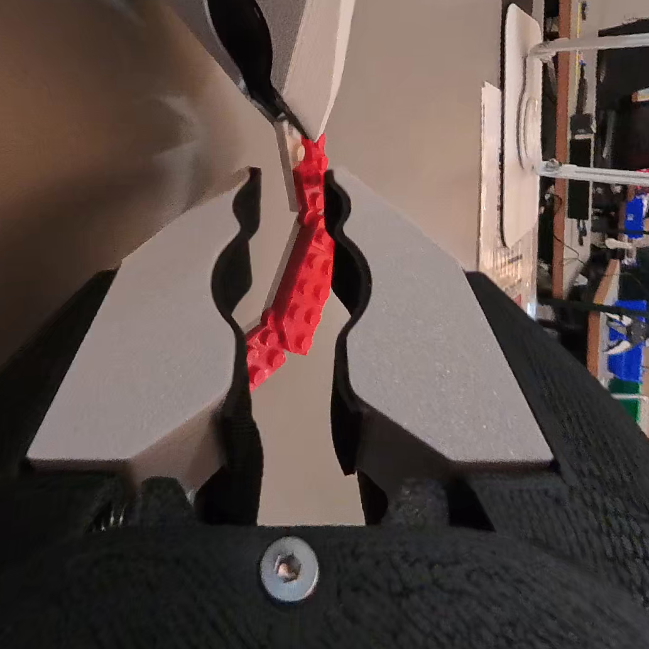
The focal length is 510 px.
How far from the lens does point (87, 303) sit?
87 millimetres

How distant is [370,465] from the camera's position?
8.0cm

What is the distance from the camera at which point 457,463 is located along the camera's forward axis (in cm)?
7.0

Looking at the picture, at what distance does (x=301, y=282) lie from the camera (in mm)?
149

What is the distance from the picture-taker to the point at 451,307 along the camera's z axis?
90 millimetres

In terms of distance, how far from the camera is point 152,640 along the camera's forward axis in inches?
2.04
